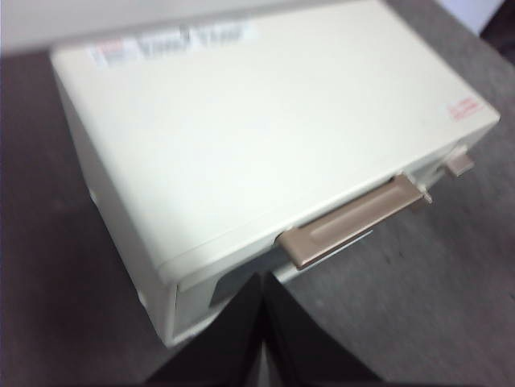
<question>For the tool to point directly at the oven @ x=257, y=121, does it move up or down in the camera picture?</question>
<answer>up</answer>
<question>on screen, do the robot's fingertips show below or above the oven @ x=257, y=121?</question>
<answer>below</answer>
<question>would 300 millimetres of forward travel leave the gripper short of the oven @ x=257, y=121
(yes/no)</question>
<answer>no</answer>
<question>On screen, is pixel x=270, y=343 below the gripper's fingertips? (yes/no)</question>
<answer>yes</answer>
